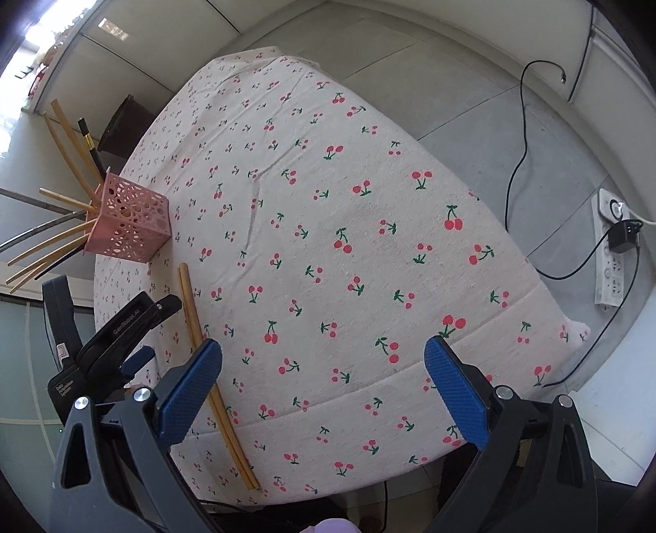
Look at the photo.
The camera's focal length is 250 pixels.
The straight-line distance between the surface at (316,91) and the surface at (429,351) is 25.0 cm.
The straight-line distance between the surface at (146,94) and the surface at (179,429) is 129.4 cm.
The straight-line distance between the surface at (345,342) and the surface at (479,225) is 11.7 cm.
As for the surface at (429,351) and the surface at (179,429), the farther away is the surface at (429,351).
The scene depth at the surface at (479,225) is 13.7 cm.
From the camera's viewpoint, the farther of the surface at (146,94) and the surface at (316,91) is the surface at (146,94).
The scene depth at the surface at (345,342) is 16.3 cm.
The range from the camera to the surface at (461,143) is 39.2 cm.
